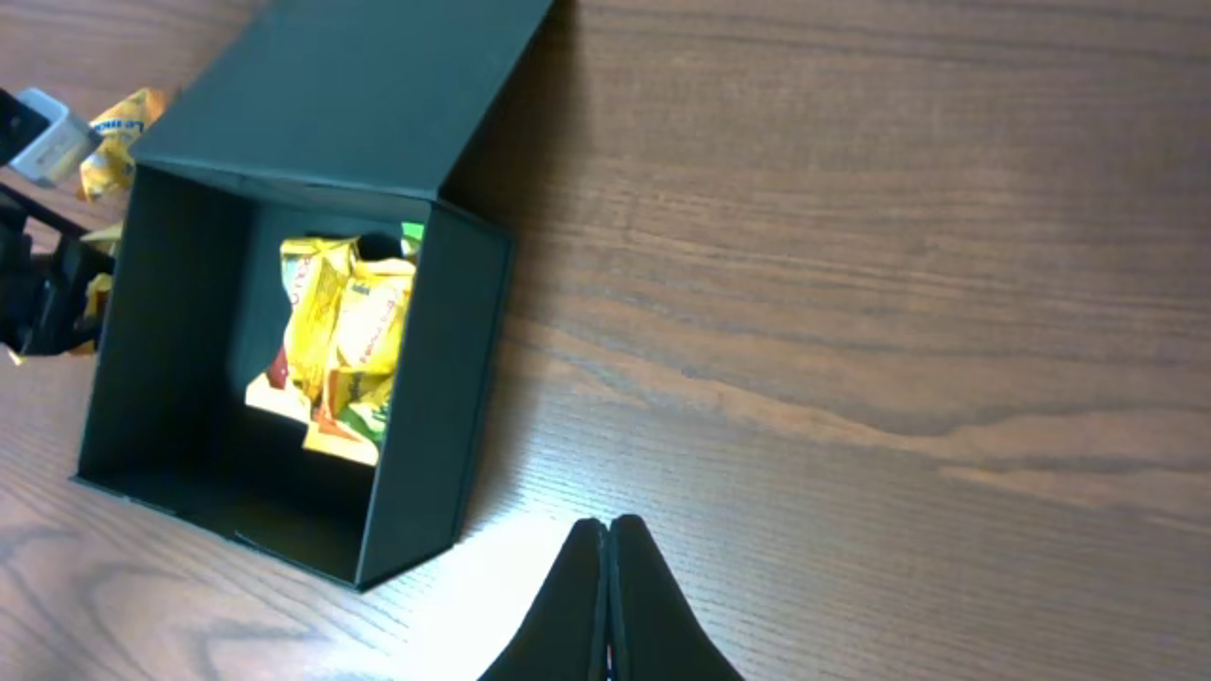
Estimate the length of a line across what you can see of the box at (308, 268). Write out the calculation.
Physical size ≈ 21.2 cm
Edge pixels: (125, 235), (501, 303)
Size in pixels = sqrt((501 - 125)^2 + (303 - 235)^2) = 382 px
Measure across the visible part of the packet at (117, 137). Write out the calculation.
Physical size ≈ 8.5 cm
Edge pixels: (90, 201), (139, 90)
Size in pixels = sqrt((139 - 90)^2 + (201 - 90)^2) = 121 px
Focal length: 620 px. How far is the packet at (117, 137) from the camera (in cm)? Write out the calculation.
Depth = focal length * physical size / size in pixels = 620 * 8.5 / 121 = 43.6 cm
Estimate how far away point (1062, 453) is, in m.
0.265
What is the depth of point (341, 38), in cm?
35.3
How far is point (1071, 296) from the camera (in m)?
0.268
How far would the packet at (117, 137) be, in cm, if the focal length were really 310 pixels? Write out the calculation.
Depth = focal length * physical size / size in pixels = 310 * 8.5 / 121 = 21.8 cm
